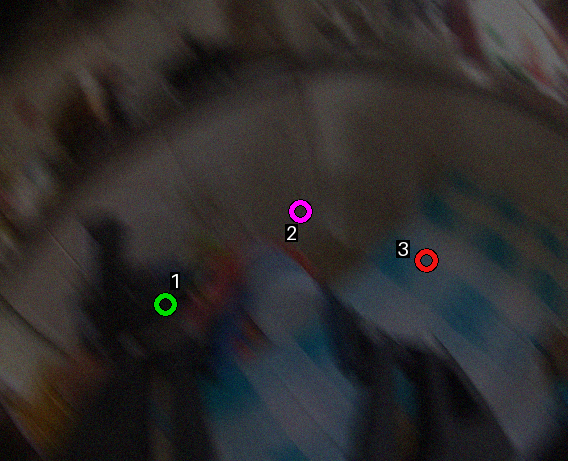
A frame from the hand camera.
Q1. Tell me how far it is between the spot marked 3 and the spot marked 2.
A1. About 0.612 metres

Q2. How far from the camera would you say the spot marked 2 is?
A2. About 0.800 metres

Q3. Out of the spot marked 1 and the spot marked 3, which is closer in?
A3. The spot marked 1

